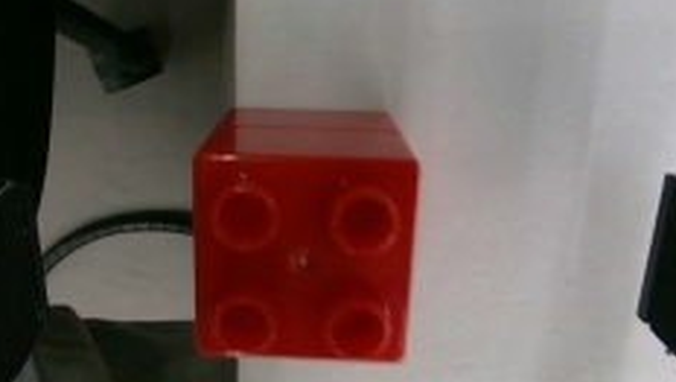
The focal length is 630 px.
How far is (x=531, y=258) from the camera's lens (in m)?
0.135

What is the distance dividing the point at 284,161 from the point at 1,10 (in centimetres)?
21.5

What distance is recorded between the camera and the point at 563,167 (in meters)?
0.130

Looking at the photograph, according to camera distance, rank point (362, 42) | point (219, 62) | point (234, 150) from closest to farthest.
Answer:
1. point (234, 150)
2. point (362, 42)
3. point (219, 62)

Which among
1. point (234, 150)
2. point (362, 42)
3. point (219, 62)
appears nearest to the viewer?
point (234, 150)

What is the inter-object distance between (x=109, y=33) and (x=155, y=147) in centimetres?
12.4

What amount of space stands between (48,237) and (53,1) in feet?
1.286

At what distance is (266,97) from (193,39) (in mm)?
490

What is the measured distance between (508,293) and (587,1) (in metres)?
0.059

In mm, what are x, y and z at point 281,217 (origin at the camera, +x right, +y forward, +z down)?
(-8, 87, 4)

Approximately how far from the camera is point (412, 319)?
0.136m

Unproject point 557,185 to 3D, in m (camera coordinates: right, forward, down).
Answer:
(0.043, 0.131, -0.001)

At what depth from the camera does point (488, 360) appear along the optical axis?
0.141 m

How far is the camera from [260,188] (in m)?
0.084

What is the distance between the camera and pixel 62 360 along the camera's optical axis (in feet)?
0.869

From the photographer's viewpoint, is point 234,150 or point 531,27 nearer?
point 234,150

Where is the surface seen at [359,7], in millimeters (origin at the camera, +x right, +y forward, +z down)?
(4, 117, -34)

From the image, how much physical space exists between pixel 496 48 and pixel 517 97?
0.034ft

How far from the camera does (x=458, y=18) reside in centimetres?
12.0

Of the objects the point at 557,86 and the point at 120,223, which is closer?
the point at 557,86

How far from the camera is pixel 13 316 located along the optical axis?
0.277 ft

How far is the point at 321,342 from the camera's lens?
92 mm
